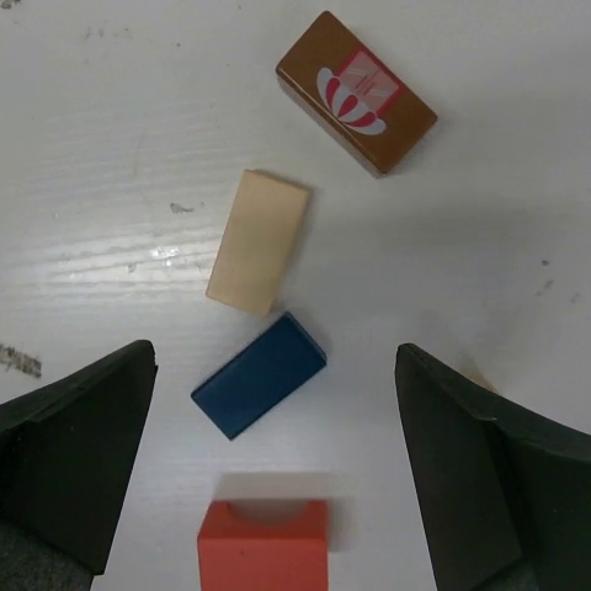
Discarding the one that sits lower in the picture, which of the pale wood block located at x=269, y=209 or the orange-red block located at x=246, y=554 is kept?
the pale wood block
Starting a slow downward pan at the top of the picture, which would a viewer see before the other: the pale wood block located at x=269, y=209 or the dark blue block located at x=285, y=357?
the pale wood block
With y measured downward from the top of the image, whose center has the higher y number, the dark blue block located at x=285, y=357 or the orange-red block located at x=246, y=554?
the orange-red block
